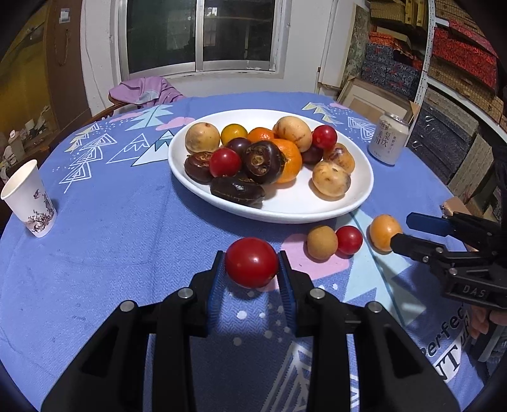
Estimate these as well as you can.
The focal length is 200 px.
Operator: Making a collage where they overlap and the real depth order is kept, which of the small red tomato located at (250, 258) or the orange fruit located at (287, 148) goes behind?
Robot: the orange fruit
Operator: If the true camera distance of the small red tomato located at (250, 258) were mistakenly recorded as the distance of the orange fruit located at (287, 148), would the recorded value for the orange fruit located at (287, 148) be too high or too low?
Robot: too low
